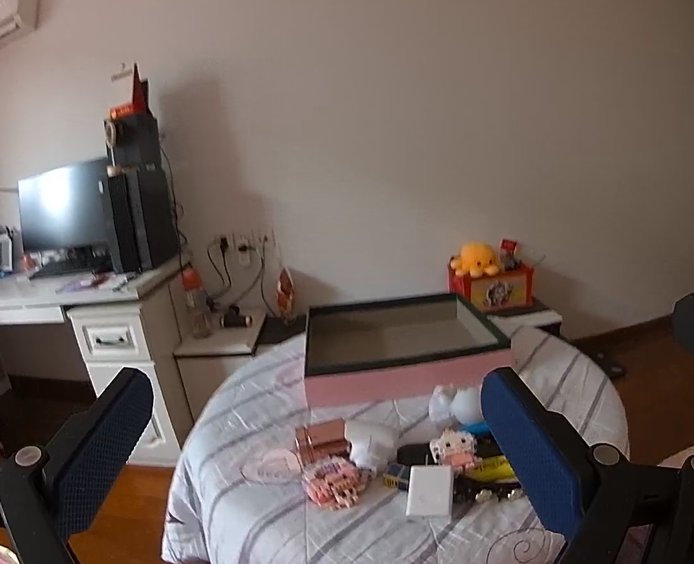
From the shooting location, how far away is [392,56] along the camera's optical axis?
1.446m

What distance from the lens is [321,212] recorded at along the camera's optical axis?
159.4 centimetres

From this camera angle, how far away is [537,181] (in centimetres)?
161.4

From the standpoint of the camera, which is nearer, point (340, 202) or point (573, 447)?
point (573, 447)

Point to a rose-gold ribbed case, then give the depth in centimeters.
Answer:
(320, 443), 39.0 centimeters

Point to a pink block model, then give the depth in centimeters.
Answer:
(333,482), 33.9 centimeters

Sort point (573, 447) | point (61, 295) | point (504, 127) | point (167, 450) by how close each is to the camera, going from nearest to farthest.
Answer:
point (573, 447) < point (61, 295) < point (167, 450) < point (504, 127)

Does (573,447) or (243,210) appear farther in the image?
(243,210)

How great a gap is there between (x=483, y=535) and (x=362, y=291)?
143.4 cm

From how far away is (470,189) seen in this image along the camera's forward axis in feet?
5.271

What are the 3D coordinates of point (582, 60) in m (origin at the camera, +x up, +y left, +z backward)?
(1.046, -1.188, -1.474)

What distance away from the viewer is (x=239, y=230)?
1593 mm

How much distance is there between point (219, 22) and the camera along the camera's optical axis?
1.360 m

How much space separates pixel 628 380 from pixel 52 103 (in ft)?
10.069

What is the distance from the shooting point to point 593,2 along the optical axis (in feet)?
4.545

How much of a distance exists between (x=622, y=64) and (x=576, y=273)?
3.792 ft

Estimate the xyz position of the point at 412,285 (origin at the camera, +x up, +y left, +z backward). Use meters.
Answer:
(-0.017, -0.282, -1.698)

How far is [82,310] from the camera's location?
42.60 inches

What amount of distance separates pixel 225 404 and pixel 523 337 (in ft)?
1.577
